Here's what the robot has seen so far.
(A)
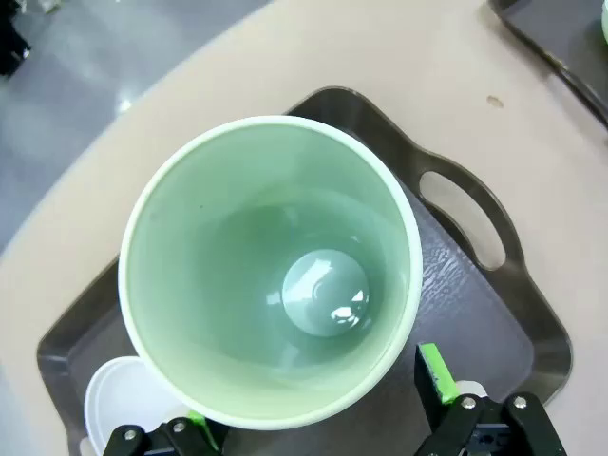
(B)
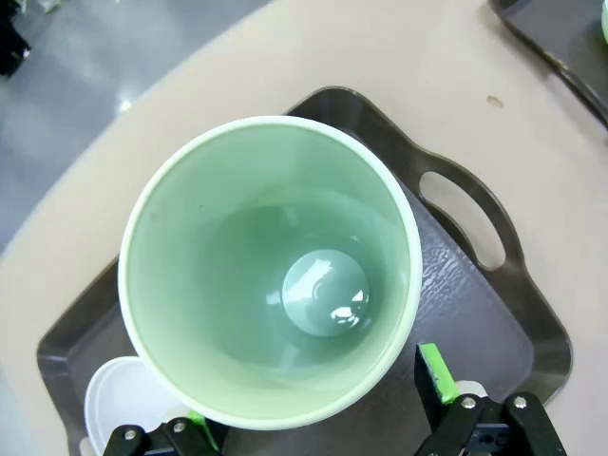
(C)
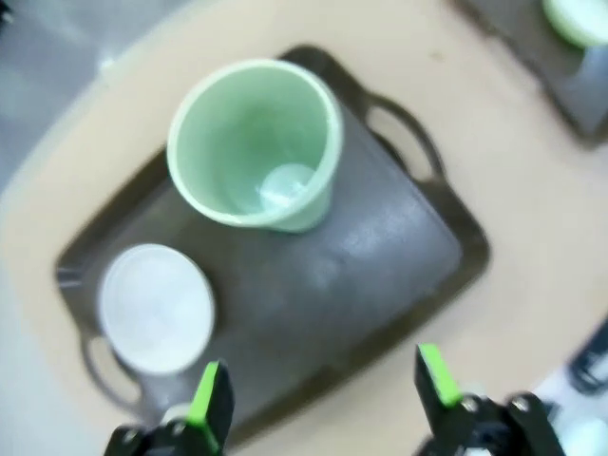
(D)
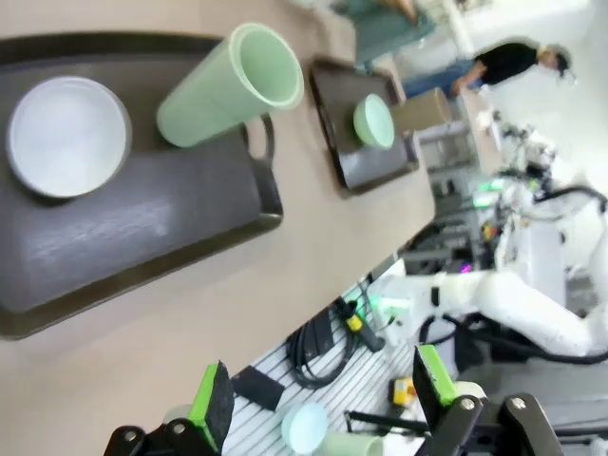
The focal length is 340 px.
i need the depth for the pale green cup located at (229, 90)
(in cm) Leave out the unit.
29.6

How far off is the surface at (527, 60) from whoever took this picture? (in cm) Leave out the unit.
172.8

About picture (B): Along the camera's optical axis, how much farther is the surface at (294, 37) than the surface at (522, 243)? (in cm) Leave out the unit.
4.8

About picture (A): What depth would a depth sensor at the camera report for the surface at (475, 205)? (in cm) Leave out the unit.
24.5

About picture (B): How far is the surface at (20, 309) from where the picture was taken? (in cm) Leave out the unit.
25.2

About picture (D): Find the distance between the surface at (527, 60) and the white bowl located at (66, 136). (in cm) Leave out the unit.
251.1

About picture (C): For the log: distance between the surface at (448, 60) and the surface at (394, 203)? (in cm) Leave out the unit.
18.4

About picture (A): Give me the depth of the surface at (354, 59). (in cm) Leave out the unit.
27.6

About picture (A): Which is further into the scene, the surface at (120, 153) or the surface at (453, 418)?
surface at (120, 153)

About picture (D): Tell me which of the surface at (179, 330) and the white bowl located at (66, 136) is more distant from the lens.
surface at (179, 330)

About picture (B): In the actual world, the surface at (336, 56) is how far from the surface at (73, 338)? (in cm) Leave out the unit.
33.6

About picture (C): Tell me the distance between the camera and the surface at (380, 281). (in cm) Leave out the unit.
31.1

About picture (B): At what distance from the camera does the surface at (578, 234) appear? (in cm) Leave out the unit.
23.5

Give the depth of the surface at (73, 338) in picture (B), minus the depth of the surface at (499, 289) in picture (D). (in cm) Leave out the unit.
-54.8

